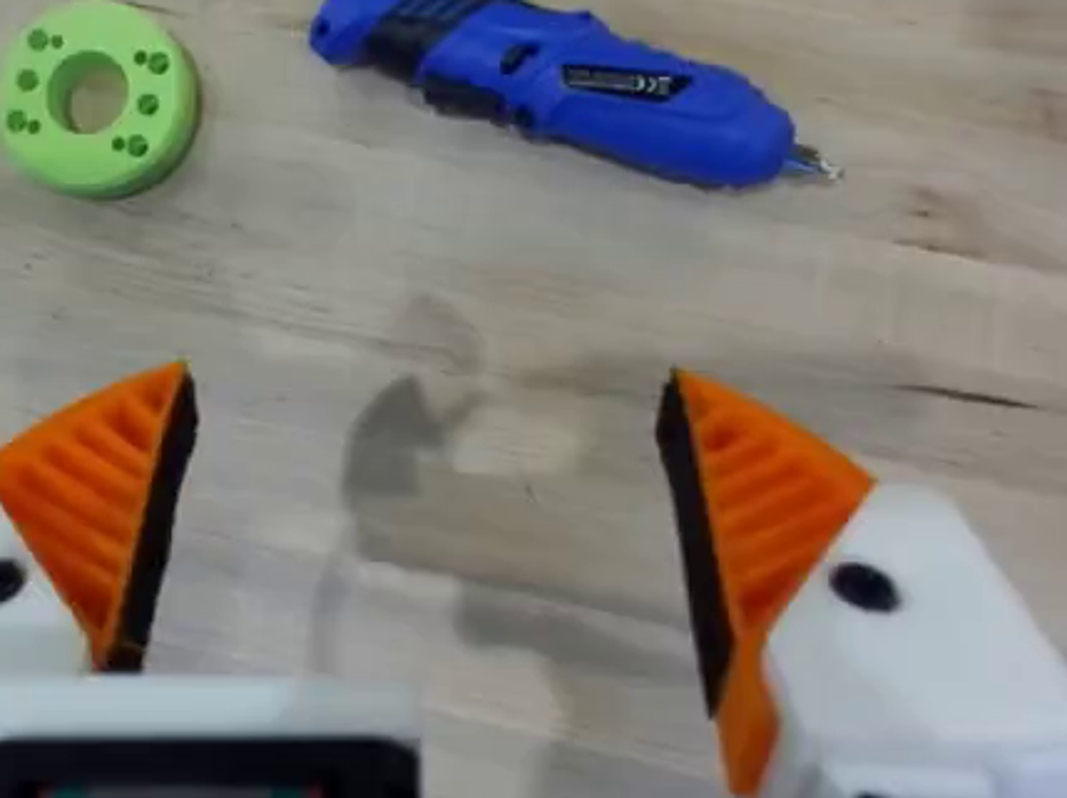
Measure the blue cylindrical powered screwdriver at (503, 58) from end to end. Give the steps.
True size ≈ 21.9 cm
Opposite edges: (325, 5), (818, 153)
Apparent size = √((818 − 325)² + (153 − 5)²) = 515 px
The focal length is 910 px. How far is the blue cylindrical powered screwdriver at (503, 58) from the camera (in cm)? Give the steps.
Depth = focal length × true size ÷ apparent size = 910 × 21.9 ÷ 515 = 38.7 cm
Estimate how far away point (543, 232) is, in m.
0.402
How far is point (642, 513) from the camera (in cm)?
39.0
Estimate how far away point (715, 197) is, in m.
0.396
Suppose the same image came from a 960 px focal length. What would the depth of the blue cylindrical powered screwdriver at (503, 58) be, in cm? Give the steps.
Depth = focal length × true size ÷ apparent size = 960 × 21.9 ÷ 515 = 40.8 cm
